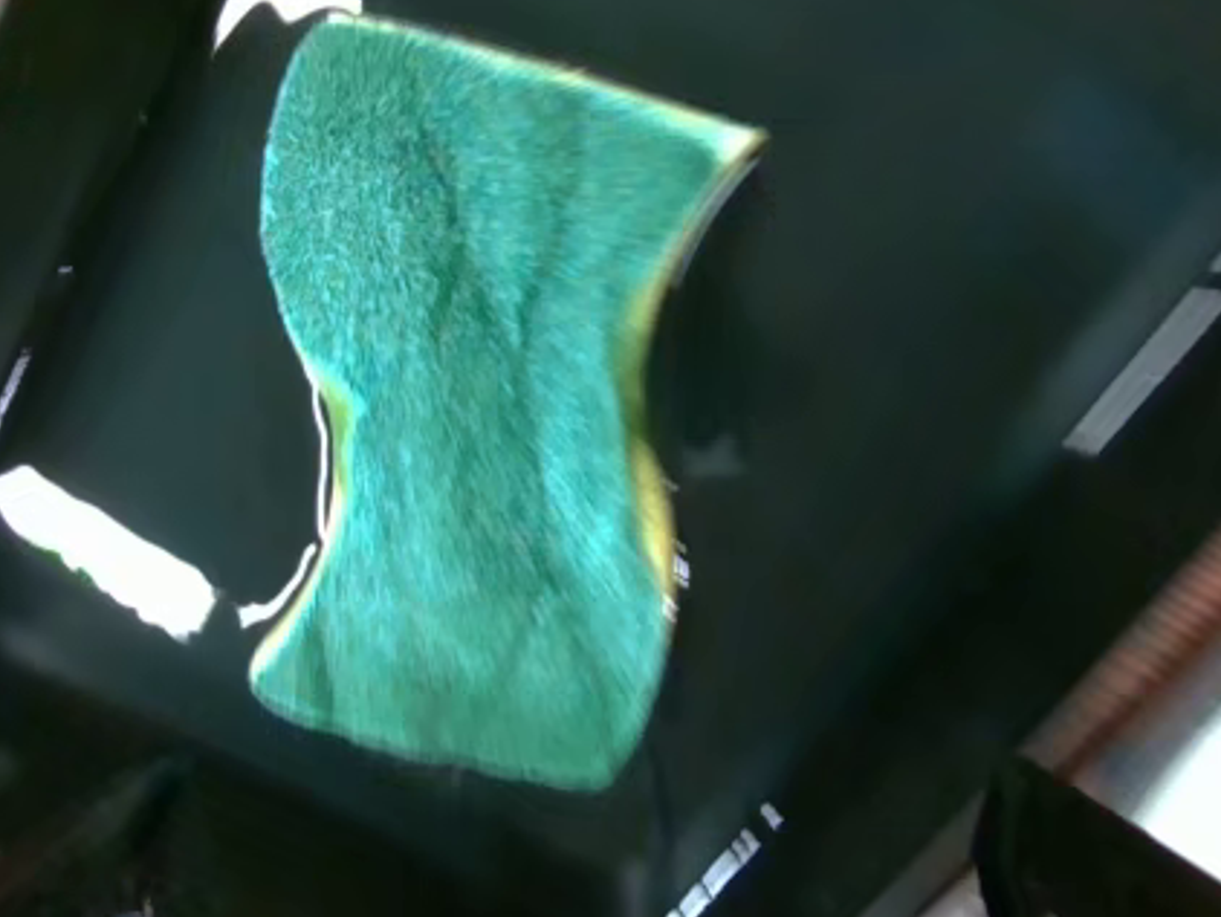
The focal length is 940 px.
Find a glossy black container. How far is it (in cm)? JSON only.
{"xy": [1069, 125], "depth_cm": 16.0}
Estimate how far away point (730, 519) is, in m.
0.182
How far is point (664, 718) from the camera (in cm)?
19.6
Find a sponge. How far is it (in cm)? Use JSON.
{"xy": [490, 189], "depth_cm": 13.2}
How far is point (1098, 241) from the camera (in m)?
0.166
